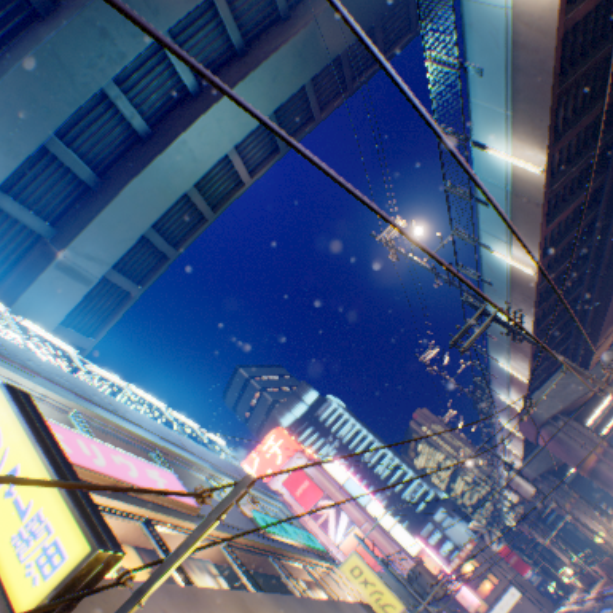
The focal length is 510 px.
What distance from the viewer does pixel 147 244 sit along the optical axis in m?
25.5

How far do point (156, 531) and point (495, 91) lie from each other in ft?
42.4

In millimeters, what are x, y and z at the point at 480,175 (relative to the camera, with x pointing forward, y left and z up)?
(16505, -5666, 4177)

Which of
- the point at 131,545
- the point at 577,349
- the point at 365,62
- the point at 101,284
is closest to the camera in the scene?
the point at 131,545

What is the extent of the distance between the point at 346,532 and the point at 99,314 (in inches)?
1362

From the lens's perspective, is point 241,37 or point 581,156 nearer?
point 581,156

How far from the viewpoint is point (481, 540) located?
220 ft

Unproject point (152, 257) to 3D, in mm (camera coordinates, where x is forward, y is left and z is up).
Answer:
(26115, 7604, 2357)

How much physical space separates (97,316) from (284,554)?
1676cm

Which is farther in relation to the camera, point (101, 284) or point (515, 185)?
point (101, 284)

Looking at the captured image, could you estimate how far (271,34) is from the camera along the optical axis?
23.8m

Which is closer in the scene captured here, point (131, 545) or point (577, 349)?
point (131, 545)

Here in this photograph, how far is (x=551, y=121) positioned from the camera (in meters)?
12.9

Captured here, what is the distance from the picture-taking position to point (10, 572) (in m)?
4.57

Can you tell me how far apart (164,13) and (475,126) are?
11981 mm

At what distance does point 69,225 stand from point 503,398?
1004 inches

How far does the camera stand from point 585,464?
26494 mm

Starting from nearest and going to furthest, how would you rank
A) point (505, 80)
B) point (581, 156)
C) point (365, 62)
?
point (505, 80), point (581, 156), point (365, 62)

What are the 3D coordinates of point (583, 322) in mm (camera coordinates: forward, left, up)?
(24642, -13878, -847)

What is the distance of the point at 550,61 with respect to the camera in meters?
11.6

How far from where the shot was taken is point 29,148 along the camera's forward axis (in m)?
18.6

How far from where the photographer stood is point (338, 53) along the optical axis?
25.0 m

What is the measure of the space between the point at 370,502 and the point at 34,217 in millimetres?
42798
